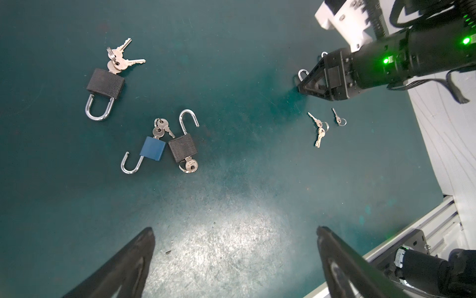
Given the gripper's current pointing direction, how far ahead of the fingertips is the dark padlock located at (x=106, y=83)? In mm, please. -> Approximately 154 millimeters
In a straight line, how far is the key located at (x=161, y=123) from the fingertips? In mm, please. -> Approximately 184 millimeters
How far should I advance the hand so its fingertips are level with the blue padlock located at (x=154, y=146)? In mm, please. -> Approximately 130 millimeters
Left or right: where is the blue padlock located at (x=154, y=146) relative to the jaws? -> Left
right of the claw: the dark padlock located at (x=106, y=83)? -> No
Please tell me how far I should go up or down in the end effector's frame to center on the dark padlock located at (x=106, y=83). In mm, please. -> Up: 57 millimeters
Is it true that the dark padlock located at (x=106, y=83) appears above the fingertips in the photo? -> Yes
